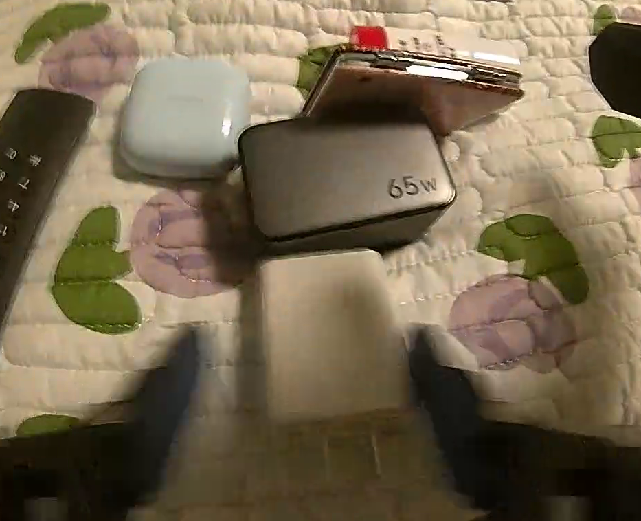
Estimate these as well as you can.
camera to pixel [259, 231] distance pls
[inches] It's roughly 4.7 in from the lens.
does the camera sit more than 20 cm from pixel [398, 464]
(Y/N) N
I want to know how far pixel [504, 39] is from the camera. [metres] Maybe 0.190 m.
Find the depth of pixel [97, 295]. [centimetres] Looks like 12.6 cm.
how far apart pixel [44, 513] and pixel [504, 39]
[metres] About 0.261 m, straight-line.
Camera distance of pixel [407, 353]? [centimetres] Approximately 11.5 cm.
